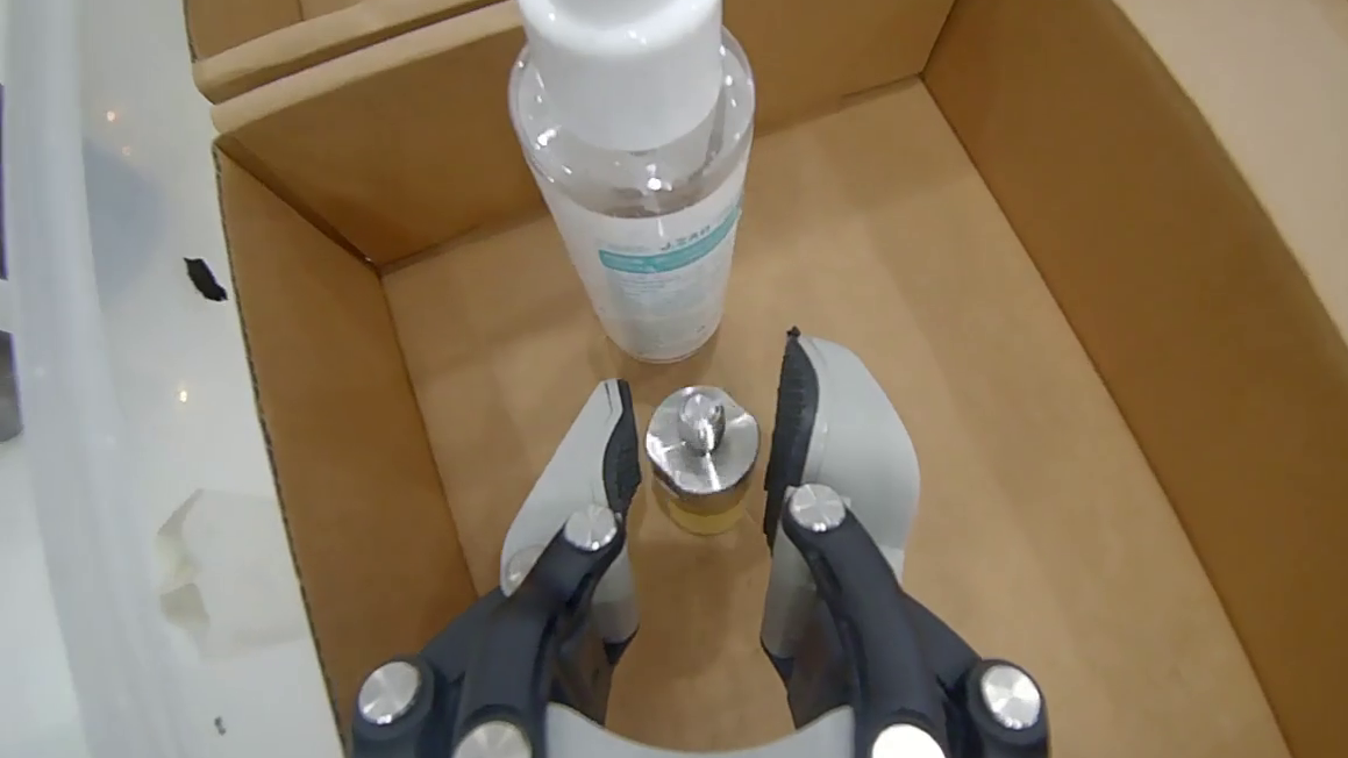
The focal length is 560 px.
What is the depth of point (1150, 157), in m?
0.138
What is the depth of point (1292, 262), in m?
0.117
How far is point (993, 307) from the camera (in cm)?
18.1
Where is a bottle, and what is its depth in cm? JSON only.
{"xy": [633, 87], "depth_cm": 7.0}
